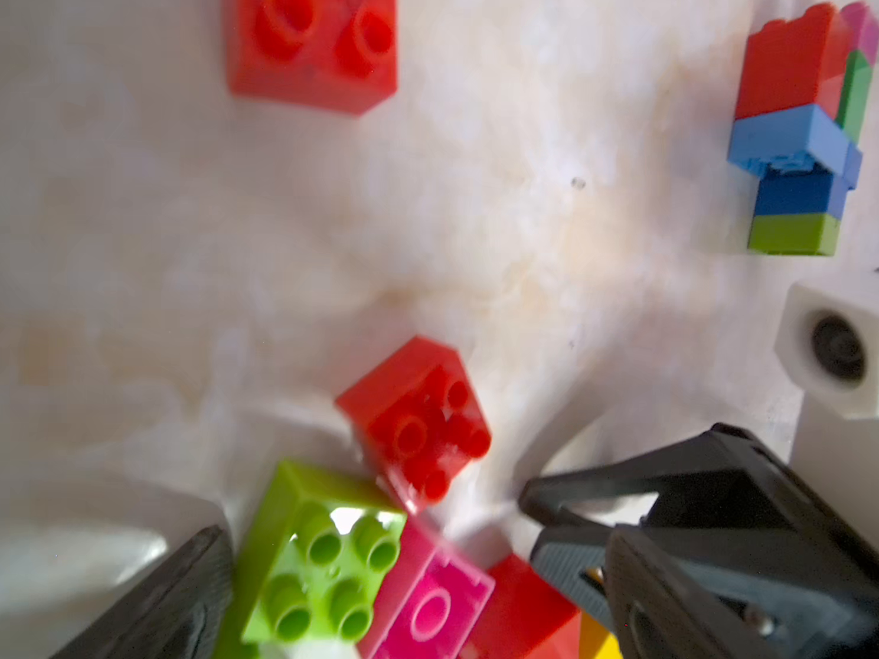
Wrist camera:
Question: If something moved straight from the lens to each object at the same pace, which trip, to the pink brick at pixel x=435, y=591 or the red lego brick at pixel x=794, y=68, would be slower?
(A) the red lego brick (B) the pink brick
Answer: A

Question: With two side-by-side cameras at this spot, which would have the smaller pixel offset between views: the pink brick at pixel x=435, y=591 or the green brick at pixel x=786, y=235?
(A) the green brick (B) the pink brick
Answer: A

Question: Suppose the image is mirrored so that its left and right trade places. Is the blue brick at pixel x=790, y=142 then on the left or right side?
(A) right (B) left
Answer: B

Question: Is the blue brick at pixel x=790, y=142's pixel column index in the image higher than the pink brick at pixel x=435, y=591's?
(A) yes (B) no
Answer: A

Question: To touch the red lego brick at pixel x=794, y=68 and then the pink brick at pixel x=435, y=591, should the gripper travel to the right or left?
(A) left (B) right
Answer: A

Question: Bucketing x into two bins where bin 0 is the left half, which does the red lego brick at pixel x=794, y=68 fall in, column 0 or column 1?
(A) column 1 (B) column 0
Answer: A

